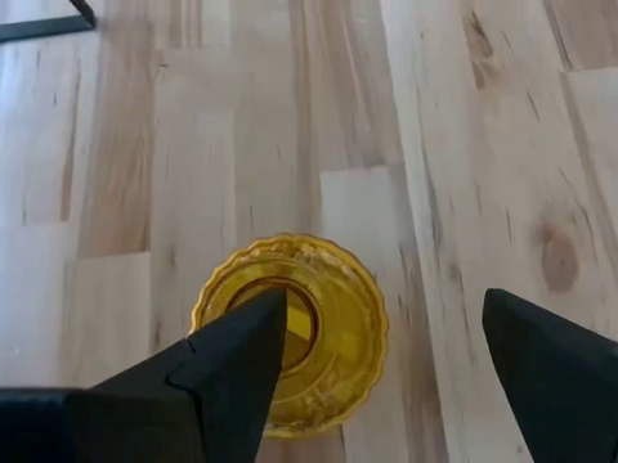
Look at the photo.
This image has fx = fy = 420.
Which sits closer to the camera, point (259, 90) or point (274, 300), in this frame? That would be point (274, 300).
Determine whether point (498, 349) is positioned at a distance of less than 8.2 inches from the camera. Yes
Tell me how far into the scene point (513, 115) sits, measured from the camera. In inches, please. Roughly 8.3 inches.
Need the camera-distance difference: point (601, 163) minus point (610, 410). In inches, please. 5.5 inches more distance.
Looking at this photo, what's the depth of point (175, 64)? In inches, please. Roughly 9.7 inches.
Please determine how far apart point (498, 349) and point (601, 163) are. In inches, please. Around 6.3 inches, point to point.
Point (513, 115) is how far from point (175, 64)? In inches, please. Roughly 7.4 inches.
